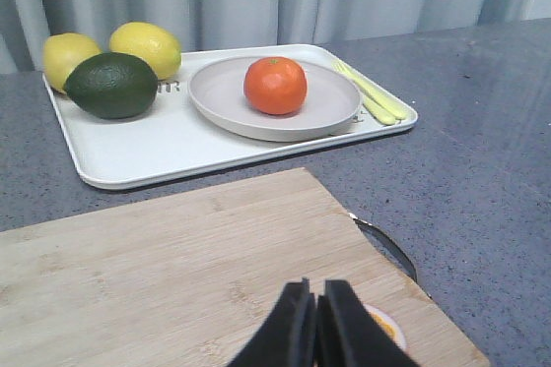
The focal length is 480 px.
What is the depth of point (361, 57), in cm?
76.4
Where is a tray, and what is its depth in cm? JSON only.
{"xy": [170, 144], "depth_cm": 48.7}
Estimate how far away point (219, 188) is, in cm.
41.5
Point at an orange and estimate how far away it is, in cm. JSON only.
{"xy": [274, 84], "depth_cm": 51.8}
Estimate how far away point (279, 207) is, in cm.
40.4
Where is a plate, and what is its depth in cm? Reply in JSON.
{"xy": [331, 104], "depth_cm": 60.0}
